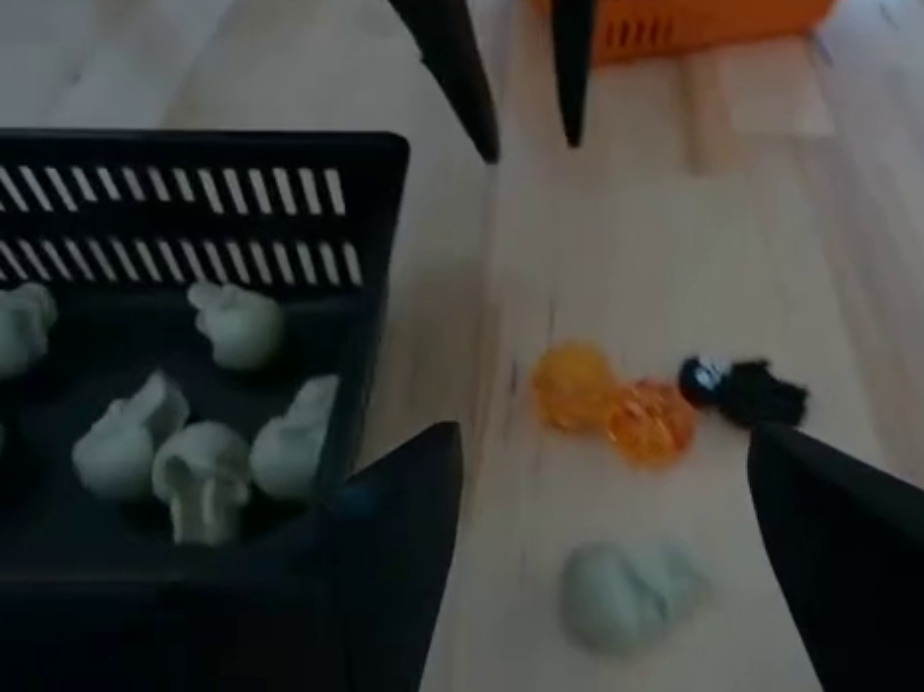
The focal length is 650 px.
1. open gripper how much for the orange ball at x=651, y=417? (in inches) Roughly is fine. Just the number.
1
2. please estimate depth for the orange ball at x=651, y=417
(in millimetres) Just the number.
171
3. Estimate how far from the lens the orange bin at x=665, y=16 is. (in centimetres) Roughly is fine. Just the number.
27
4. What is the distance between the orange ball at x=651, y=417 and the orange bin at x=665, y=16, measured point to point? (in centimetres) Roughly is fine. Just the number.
19
